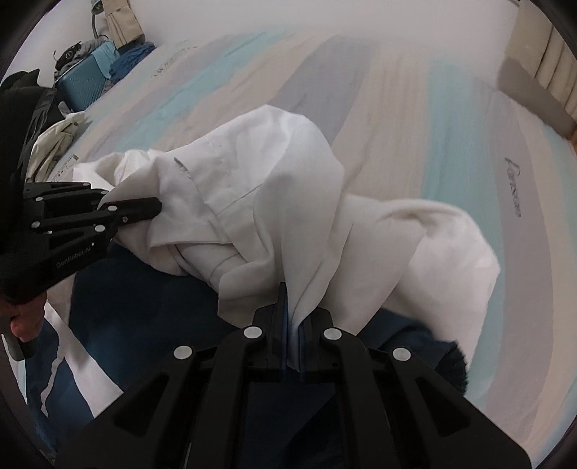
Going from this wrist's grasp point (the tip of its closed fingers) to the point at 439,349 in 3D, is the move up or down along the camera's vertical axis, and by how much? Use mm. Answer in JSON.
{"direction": "down", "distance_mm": 38}

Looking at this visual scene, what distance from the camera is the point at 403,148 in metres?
0.262

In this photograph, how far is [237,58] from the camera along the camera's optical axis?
17.29 inches

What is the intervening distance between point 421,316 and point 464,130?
0.356 meters

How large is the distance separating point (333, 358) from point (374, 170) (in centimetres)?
23.4

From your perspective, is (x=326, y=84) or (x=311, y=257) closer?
(x=311, y=257)

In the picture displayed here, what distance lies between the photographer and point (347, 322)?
124 millimetres

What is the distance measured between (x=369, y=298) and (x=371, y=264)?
2.1 centimetres

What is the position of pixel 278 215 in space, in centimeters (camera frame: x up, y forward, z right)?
(1.0, 11.8, -0.6)

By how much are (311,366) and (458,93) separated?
0.566 metres

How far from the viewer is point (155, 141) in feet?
1.049

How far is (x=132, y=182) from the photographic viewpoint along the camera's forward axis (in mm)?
147

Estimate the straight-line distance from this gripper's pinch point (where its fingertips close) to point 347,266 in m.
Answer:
0.038

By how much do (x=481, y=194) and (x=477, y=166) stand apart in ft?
0.188

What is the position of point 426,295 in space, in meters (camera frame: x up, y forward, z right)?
(-0.039, 0.122, 0.087)

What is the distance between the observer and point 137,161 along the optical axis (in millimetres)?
236

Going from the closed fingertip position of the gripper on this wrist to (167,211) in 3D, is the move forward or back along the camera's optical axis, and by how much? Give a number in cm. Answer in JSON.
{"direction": "forward", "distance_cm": 2.7}

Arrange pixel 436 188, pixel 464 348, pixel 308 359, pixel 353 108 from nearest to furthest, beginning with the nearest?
1. pixel 308 359
2. pixel 464 348
3. pixel 436 188
4. pixel 353 108

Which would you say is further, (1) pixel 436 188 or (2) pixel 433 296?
(1) pixel 436 188

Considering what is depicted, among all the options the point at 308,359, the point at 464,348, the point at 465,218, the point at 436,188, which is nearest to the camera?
the point at 308,359

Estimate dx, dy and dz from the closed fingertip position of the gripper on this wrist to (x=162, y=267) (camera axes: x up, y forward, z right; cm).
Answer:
(1.1, 2.9, -10.6)

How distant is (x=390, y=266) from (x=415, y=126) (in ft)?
0.893

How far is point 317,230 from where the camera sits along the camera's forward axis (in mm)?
108

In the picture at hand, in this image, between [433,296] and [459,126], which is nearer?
[433,296]

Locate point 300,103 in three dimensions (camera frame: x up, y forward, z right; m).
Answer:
(0.212, 0.316, 0.016)

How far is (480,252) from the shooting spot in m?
0.117

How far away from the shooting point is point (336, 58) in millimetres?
379
